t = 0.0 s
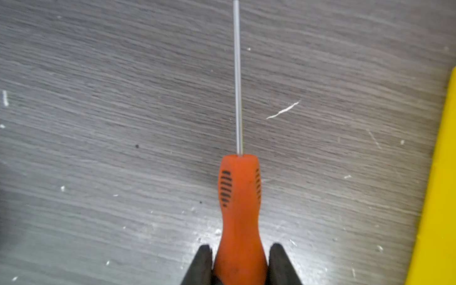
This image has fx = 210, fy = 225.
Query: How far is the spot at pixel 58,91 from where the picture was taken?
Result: 141 mm.
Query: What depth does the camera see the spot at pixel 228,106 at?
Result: 137 mm.
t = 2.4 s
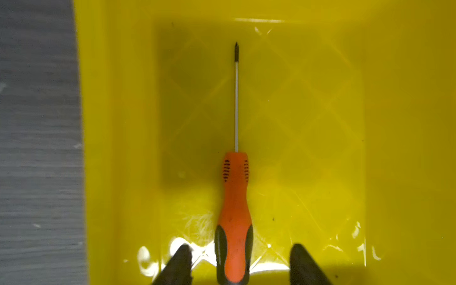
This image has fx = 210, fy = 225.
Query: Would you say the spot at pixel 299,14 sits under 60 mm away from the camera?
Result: No.
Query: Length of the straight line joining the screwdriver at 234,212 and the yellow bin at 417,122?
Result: 110 mm.
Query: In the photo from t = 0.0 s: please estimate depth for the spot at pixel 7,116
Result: 144 mm.
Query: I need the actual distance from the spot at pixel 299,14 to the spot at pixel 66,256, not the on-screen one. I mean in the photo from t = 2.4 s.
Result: 217 mm.
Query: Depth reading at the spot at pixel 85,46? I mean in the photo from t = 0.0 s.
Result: 137 mm.
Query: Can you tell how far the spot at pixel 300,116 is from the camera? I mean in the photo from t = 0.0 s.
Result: 135 mm.
